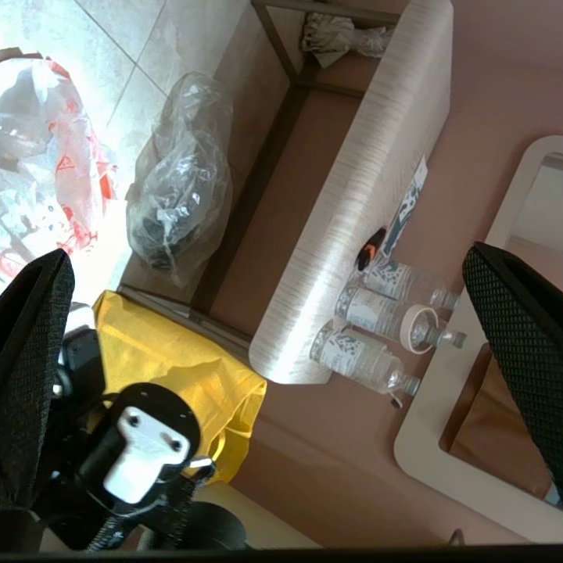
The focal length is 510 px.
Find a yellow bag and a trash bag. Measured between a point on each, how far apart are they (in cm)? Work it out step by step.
Yellow bag: at (155, 353), depth ≈ 87.6 cm
Trash bag: at (180, 190), depth ≈ 86.4 cm
Difference in the image plane ≈ 28.1 cm
Depth difference = 87.6 − 86.4 = 1.2 cm
Total distance = √(difference in the image plane² + depth difference²) = √(28.1² + 1.2²) = 28.1 cm
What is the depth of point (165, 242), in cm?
91.0
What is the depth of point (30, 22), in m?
0.632
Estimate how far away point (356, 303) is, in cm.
88.2
